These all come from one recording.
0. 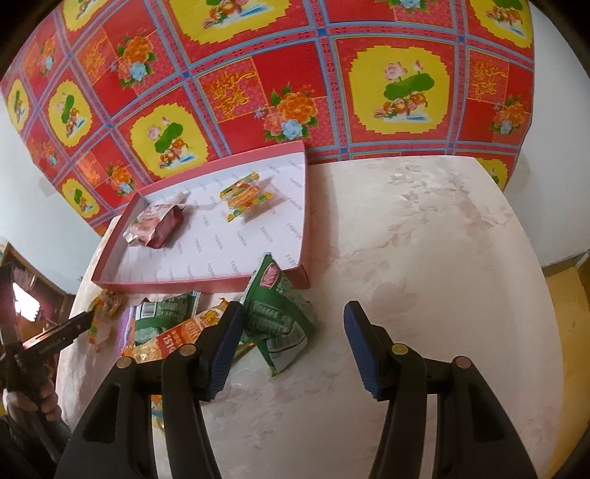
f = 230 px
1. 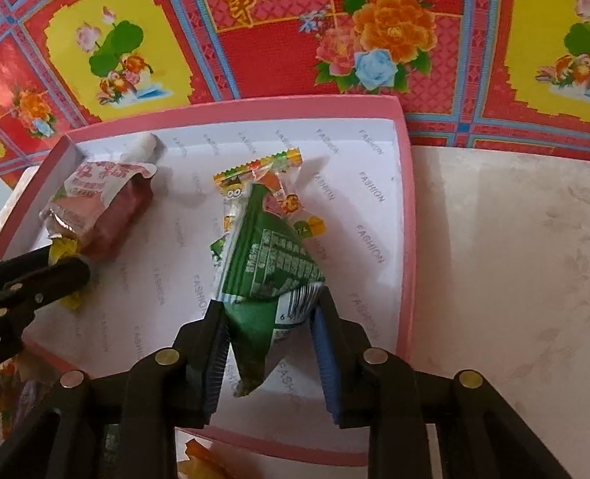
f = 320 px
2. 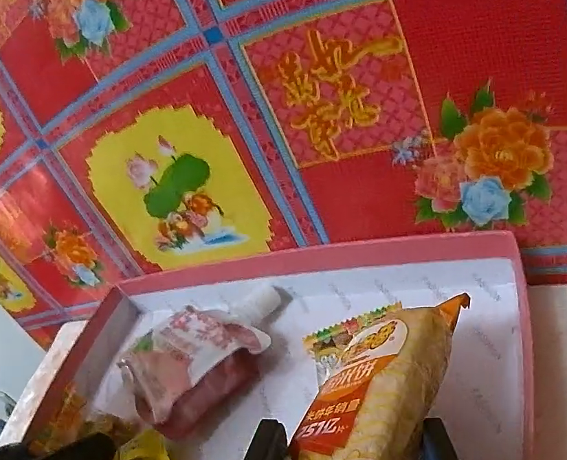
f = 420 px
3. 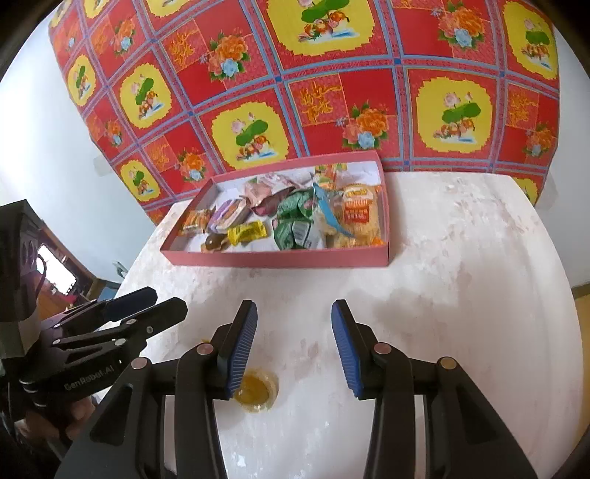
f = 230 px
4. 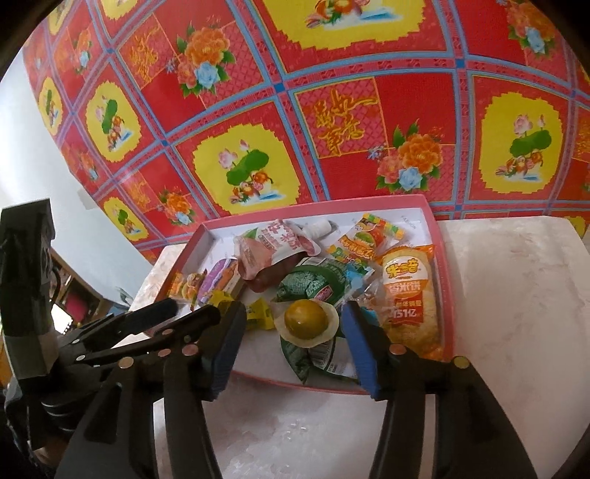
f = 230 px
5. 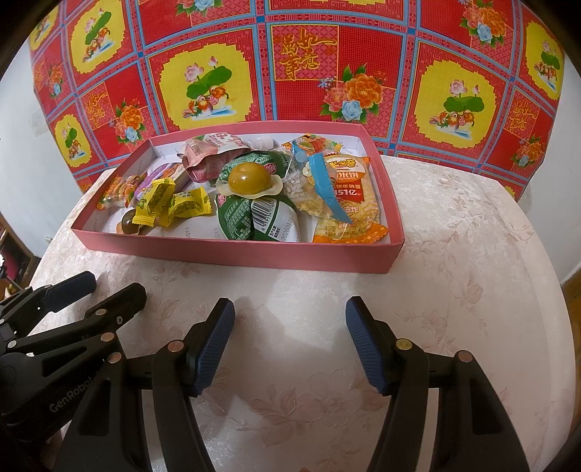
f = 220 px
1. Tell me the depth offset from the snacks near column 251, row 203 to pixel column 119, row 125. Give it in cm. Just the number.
8.6
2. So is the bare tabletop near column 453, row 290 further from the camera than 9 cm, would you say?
Yep
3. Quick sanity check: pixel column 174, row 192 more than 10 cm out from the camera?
Yep
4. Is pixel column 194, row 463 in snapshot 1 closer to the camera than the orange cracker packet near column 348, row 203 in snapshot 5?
Yep
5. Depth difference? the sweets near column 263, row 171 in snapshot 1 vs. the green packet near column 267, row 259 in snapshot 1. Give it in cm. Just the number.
5.6
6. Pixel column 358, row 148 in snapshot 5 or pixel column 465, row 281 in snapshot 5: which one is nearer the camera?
pixel column 465, row 281 in snapshot 5
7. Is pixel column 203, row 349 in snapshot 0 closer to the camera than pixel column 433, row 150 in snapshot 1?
Yep
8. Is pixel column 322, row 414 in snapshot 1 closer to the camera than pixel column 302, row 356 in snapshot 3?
Yep
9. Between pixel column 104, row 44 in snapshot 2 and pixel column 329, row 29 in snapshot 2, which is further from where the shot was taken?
pixel column 104, row 44 in snapshot 2
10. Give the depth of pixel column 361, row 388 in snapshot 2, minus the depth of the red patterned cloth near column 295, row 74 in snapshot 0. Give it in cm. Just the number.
-7.4
